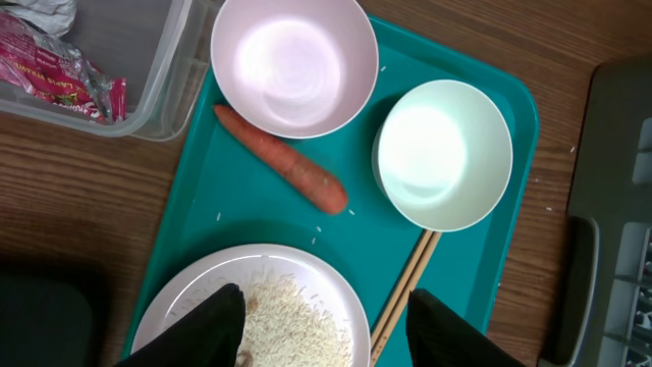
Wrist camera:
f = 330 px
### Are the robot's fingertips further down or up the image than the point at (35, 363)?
Up

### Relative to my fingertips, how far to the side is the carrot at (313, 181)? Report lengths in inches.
0.4in to the left

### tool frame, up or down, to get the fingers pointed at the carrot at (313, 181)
Down

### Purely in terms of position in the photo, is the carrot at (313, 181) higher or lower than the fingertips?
Higher

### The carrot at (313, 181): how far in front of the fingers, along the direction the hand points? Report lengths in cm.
Roughly 16.3cm

